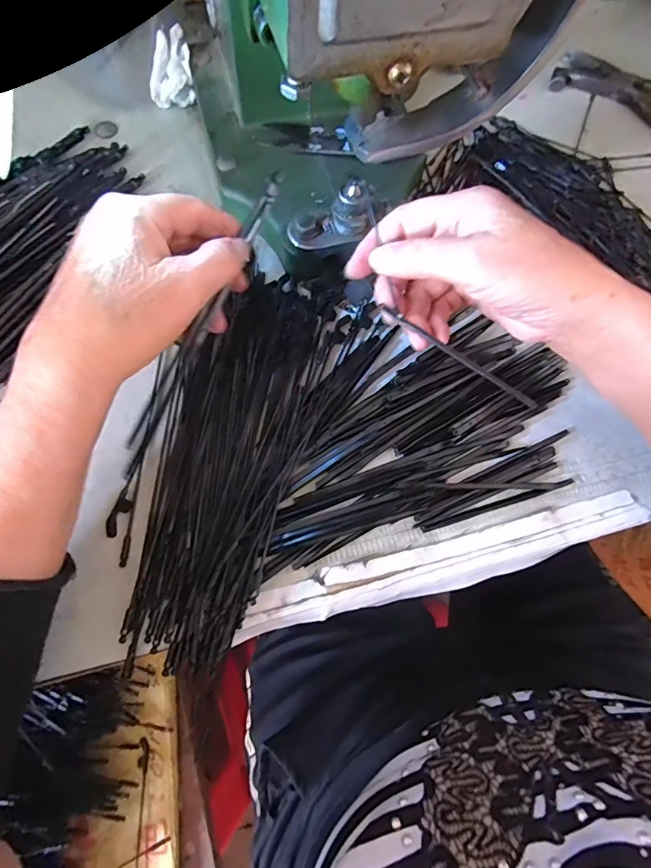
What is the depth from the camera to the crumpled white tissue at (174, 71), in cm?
35.2
